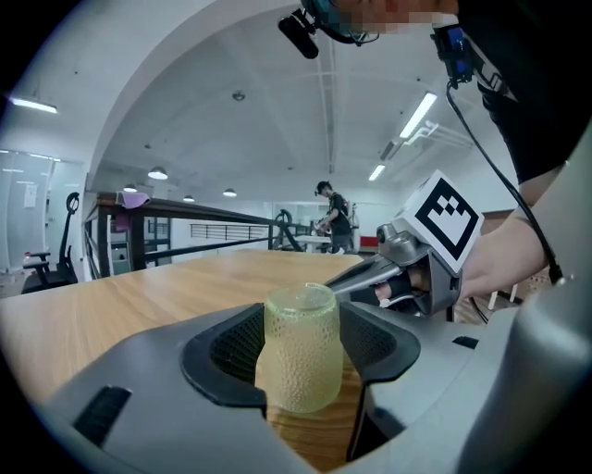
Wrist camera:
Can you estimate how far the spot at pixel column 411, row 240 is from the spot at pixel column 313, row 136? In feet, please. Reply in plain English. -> The segment joining the spot at pixel column 313, row 136 and the spot at pixel column 411, row 240 has a length of 13.3 ft.
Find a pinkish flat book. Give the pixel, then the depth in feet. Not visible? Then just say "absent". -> absent
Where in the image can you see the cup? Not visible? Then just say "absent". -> column 301, row 347
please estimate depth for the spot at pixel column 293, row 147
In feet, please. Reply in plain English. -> The range from the camera to the spot at pixel column 293, row 147 is 12.2 ft.
